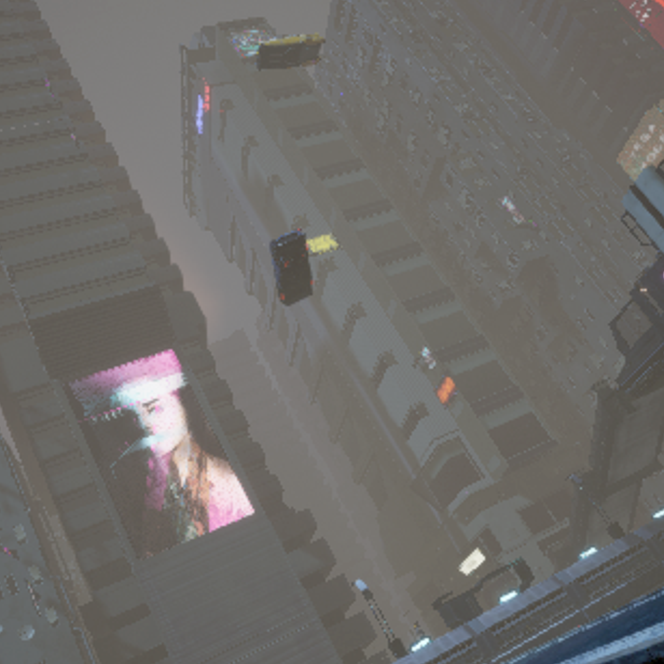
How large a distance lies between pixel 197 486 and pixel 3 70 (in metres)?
38.5

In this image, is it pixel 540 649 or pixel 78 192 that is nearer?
pixel 540 649

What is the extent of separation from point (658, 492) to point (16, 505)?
194ft

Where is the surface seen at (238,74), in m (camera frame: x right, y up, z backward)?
(-10.31, 27.51, -83.92)

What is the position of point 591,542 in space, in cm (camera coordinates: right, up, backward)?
(1804, -1458, -4564)

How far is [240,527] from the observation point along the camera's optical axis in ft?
146

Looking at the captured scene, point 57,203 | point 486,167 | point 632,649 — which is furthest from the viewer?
point 486,167

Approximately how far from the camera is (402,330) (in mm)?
66903

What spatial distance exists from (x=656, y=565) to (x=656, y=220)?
18.0m

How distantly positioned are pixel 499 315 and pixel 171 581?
1951 inches

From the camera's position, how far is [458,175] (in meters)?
77.1

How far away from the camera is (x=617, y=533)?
39.6m

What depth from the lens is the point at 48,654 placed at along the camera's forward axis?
3903 cm

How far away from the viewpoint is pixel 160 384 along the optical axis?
68.9 metres

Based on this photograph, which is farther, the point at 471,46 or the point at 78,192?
the point at 471,46

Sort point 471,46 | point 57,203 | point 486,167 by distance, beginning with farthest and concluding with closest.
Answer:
point 471,46
point 486,167
point 57,203

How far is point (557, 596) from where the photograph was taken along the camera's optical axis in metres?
34.2

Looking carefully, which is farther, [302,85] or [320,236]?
[302,85]

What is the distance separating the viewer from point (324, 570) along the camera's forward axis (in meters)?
47.7

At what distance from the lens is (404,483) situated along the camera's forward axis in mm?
68617

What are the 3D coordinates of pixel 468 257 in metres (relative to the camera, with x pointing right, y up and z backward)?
(15.15, 7.52, -78.88)

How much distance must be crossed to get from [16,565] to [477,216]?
5578cm

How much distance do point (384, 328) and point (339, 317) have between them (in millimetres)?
5667
